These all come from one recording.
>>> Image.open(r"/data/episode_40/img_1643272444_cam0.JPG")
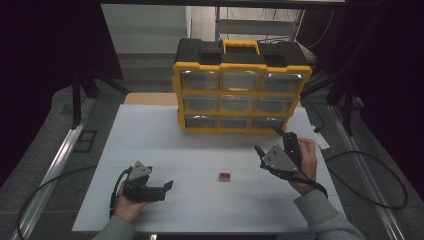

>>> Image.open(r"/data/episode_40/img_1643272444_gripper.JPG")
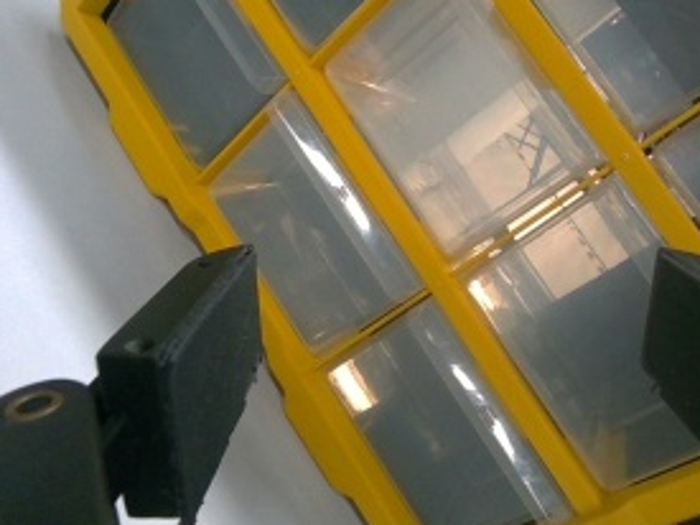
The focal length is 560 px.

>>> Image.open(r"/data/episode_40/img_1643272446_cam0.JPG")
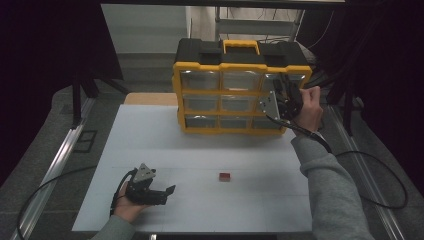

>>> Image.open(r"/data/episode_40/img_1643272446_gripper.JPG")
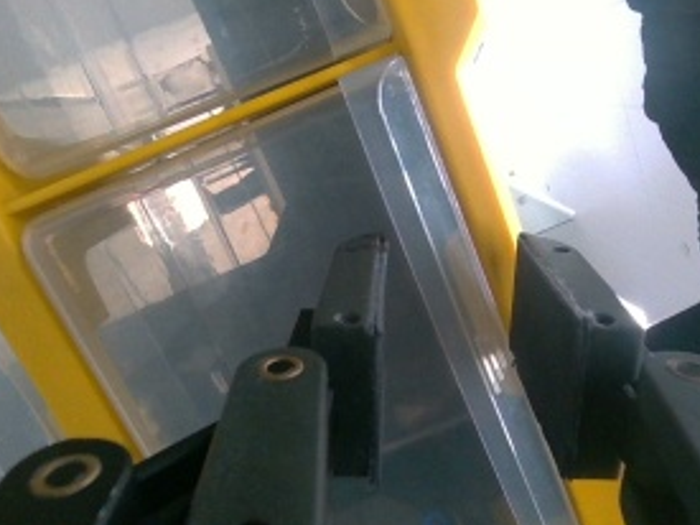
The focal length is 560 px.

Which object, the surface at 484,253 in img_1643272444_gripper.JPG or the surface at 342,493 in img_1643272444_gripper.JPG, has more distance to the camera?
The surface at 342,493 in img_1643272444_gripper.JPG.

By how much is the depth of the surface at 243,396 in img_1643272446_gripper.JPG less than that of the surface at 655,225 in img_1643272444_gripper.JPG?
0.134 meters.

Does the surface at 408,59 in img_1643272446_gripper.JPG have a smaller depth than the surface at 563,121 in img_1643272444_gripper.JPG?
Yes.

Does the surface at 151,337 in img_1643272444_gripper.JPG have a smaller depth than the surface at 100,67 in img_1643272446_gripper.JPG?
Yes.

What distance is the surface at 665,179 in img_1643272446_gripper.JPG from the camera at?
1.980 meters.

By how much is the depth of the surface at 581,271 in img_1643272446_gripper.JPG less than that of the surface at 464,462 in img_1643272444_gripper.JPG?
0.184 meters.

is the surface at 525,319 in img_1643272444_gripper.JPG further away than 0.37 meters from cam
No.

